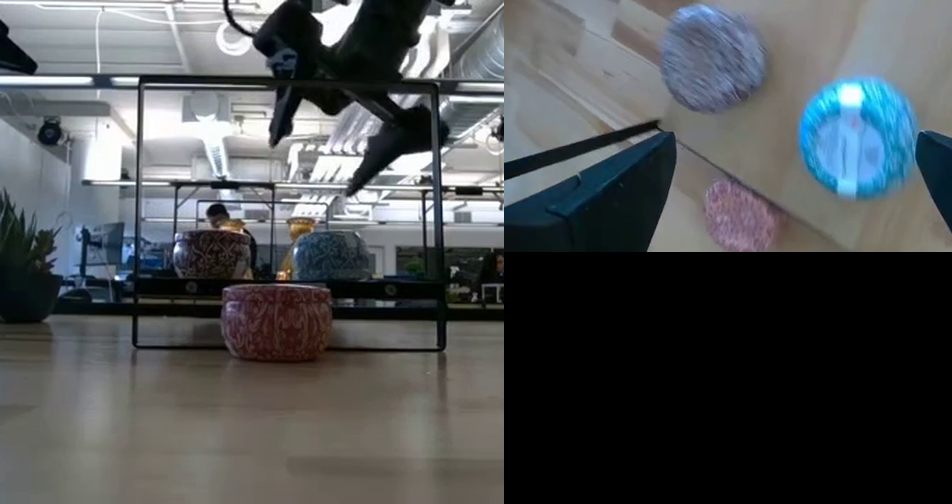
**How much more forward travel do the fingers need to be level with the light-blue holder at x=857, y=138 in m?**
0.037

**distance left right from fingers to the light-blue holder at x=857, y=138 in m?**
right: 0.029

